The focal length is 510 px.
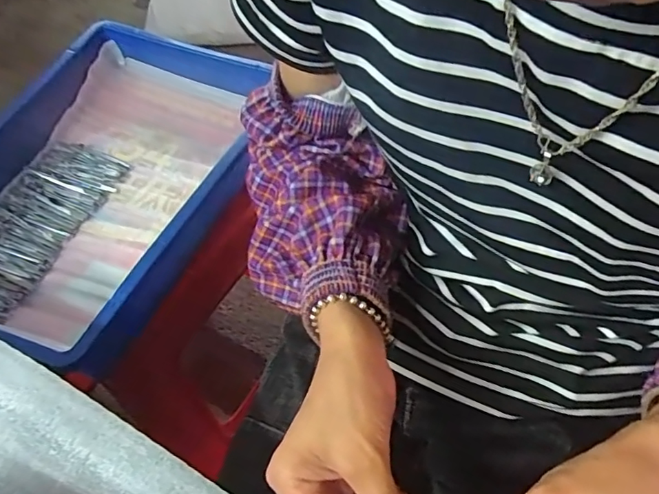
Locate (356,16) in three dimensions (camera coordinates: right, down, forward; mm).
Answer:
(13, -111, 253)

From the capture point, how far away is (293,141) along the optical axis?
367 millimetres

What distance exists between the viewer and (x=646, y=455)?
227mm

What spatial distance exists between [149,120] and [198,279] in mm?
254

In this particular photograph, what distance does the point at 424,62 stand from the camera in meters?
0.242

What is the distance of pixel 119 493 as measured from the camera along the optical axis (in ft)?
0.934

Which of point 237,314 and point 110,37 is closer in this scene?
point 110,37

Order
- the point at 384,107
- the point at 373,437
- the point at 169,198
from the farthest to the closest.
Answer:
the point at 169,198 > the point at 384,107 > the point at 373,437

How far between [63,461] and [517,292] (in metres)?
0.297

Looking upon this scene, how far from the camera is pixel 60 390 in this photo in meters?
0.313

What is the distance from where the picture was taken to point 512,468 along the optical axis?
0.336 m

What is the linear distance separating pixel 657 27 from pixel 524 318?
0.210 metres

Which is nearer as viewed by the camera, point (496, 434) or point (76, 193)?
point (496, 434)

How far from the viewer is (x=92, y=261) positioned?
0.553 metres

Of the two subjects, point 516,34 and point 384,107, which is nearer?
point 516,34

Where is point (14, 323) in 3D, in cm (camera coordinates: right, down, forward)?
(-31.3, 7.7, 51.6)

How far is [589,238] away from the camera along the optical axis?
0.867 ft

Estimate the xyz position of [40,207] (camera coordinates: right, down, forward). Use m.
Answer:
(-0.325, -0.043, 0.592)

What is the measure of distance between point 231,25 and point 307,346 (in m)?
1.346

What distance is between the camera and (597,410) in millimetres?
342

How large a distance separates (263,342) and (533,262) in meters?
0.772

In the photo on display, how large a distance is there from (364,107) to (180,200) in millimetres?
390

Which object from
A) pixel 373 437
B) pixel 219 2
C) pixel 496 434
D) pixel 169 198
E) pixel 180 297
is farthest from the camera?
pixel 219 2
